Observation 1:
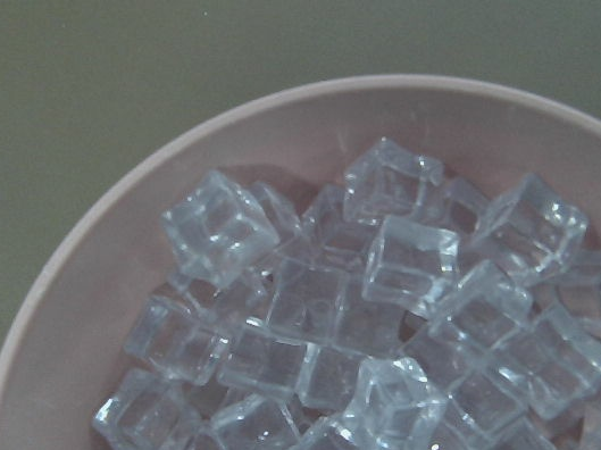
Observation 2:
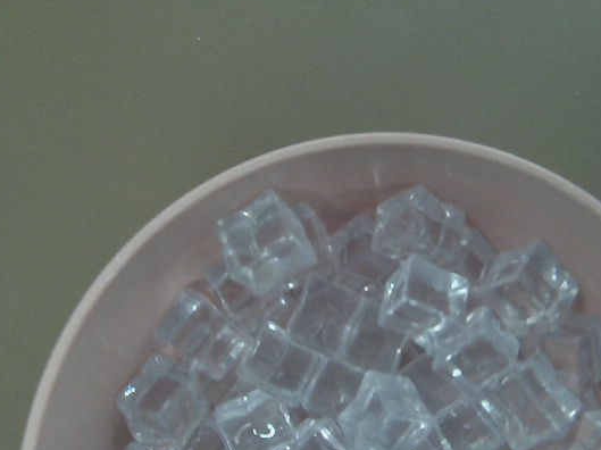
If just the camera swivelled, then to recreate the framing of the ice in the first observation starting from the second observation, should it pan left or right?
left
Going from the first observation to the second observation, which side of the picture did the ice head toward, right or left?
left
